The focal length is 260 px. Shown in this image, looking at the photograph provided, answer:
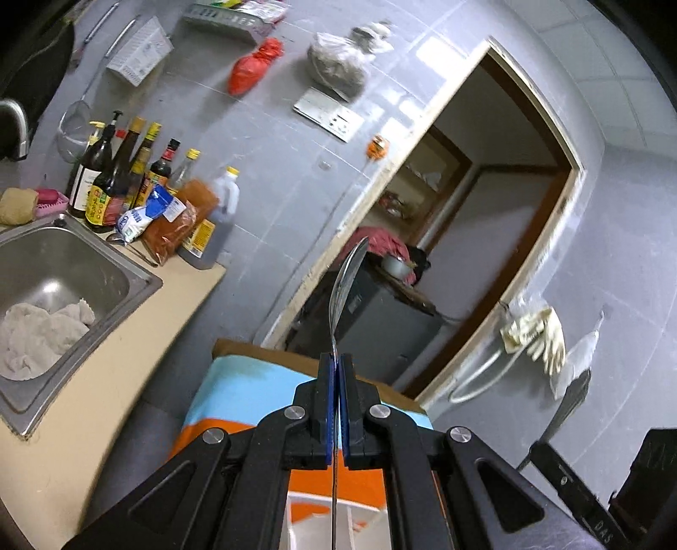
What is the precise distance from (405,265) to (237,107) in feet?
4.01

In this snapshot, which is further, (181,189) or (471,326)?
(471,326)

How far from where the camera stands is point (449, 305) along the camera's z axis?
142.6 centimetres

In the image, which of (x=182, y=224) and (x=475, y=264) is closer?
(x=182, y=224)

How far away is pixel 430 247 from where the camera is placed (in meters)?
1.90

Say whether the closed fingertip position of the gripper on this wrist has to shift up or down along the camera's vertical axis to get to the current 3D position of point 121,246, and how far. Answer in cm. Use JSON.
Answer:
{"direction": "up", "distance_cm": 14.2}

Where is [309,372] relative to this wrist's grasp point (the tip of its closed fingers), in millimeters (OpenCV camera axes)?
(-49, 116, 363)

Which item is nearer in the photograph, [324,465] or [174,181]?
[324,465]

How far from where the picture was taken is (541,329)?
711 millimetres

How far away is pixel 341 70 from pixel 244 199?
41.3cm

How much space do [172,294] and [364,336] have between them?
3.171 ft

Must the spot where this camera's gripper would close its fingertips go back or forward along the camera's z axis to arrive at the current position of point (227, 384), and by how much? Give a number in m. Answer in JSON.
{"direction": "forward", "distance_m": 0.221}

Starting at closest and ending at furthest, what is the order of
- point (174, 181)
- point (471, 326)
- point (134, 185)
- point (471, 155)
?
point (134, 185), point (174, 181), point (471, 326), point (471, 155)

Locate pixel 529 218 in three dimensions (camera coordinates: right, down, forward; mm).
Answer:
(1069, -415, 1085)

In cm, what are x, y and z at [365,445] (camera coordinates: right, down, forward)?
(0.9, 4.5, 6.9)

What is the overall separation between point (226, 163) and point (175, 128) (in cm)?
20.1

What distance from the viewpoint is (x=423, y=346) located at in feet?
4.56

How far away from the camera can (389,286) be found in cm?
131.7

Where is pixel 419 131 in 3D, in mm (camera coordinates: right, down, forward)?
(240, -464, 607)

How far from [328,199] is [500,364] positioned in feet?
2.94

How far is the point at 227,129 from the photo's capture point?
0.54 metres

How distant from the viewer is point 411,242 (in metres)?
1.99

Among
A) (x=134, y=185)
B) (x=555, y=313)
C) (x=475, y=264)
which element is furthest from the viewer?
(x=475, y=264)

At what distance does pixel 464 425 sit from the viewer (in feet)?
2.96

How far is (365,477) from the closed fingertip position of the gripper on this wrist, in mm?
333

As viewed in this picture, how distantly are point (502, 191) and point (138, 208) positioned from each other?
6.249 feet

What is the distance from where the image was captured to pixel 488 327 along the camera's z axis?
3.026 feet
